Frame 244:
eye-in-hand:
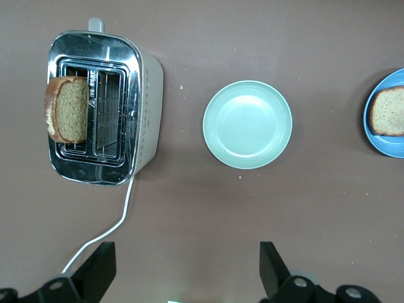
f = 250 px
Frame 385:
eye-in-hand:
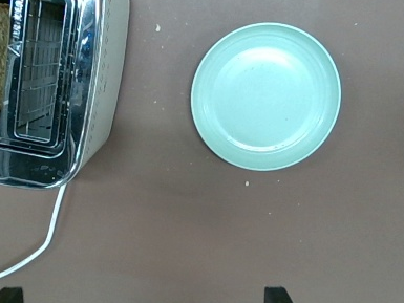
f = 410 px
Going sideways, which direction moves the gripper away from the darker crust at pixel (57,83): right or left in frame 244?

Right

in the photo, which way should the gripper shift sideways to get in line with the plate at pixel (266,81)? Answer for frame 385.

Right

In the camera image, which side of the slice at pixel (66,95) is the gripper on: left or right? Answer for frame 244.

Right

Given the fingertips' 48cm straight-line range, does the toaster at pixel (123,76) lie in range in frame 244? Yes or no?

Yes

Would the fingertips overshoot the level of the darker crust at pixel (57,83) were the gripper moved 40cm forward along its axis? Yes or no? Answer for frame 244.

Yes

